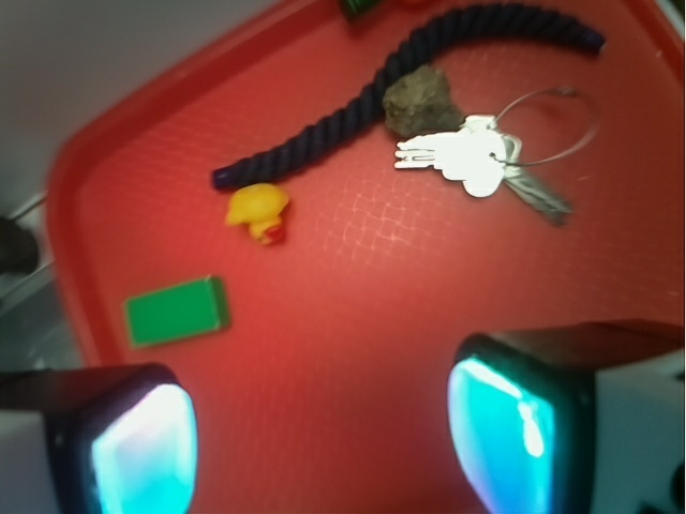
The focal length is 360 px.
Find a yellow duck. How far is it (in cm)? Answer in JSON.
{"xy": [255, 206], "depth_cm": 18.0}
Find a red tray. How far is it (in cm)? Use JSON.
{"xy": [319, 391], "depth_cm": 19.3}
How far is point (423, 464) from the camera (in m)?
0.18
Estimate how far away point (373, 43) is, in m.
0.20
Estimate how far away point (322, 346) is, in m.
0.19
